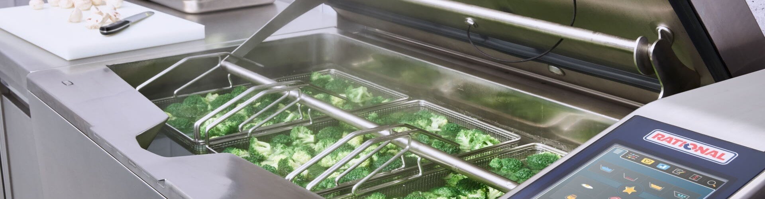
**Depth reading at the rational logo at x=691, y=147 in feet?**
3.2

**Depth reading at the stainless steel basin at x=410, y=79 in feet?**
5.6

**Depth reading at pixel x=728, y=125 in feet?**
3.2

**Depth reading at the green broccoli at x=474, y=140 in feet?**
4.7

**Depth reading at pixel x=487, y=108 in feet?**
5.0

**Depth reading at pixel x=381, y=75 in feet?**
5.8

